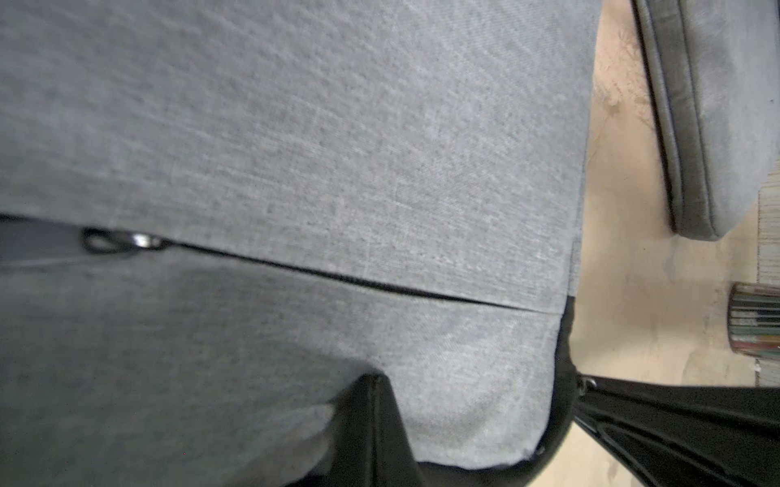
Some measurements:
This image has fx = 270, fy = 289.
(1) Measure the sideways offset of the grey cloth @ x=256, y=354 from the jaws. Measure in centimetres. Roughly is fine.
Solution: Looks like 4 centimetres to the left.
